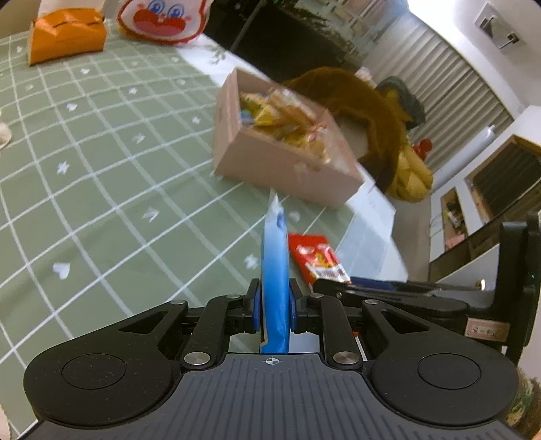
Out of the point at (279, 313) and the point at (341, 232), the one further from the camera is the point at (341, 232).
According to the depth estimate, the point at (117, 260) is 17.6 cm from the camera.
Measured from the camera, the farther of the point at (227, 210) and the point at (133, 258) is the point at (227, 210).
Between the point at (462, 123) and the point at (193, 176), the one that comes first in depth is the point at (193, 176).
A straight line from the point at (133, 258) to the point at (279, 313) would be 13.7 cm long.
